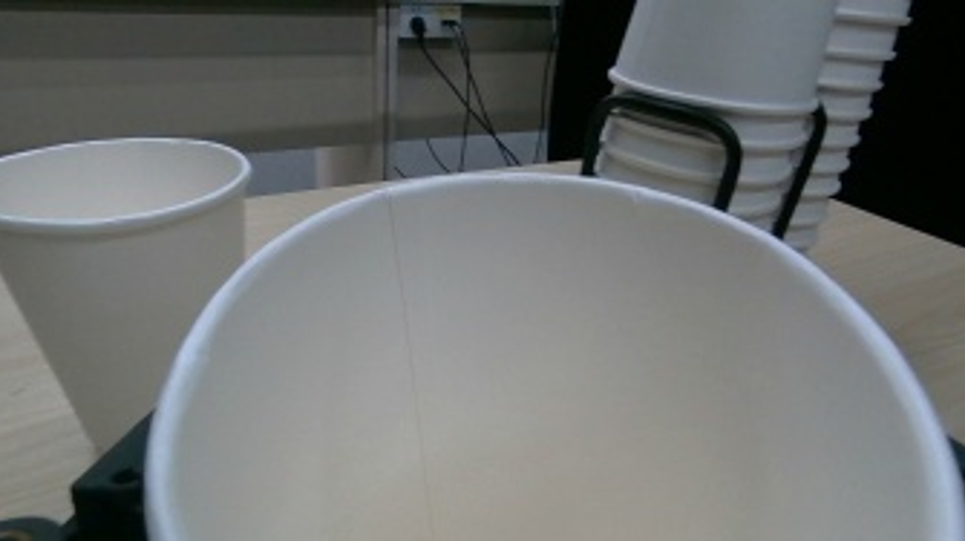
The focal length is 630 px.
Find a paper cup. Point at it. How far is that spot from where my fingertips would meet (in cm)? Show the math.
Where the fingertips would meet: pixel (511, 387), depth ~ 11.4 cm
Paper cup: pixel (554, 433), depth ~ 12.4 cm
Ahead = object depth - fingertip depth = 12.4 - 11.4 = 1.0 cm
Right of the fingertips ~ 1.0 cm
Down from the fingertips ~ 1.0 cm
Straight-line distance = sqrt(ahead**2 + right**2 + down**2) = sqrt(1.0**2 + 1.0**2 + 1.0**2) = 1.7 cm
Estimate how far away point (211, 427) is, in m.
0.073
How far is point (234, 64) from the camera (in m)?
1.490
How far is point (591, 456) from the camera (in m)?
0.123
